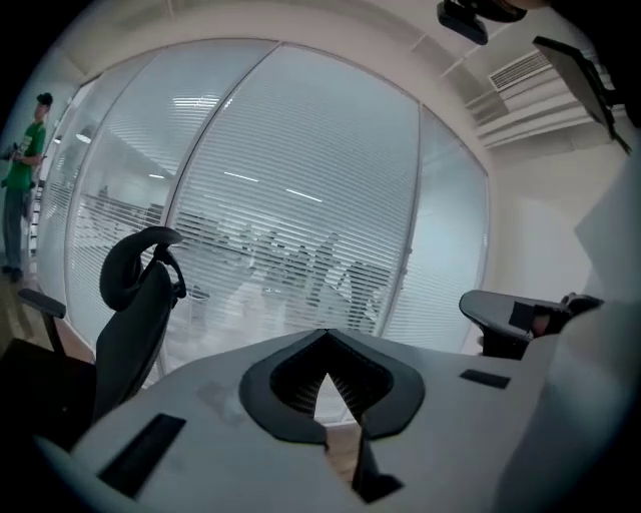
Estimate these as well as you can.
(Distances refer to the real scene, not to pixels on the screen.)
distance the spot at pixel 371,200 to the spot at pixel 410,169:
343 mm
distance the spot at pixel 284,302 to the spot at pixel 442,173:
1197 mm
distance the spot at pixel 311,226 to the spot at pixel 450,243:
891 mm
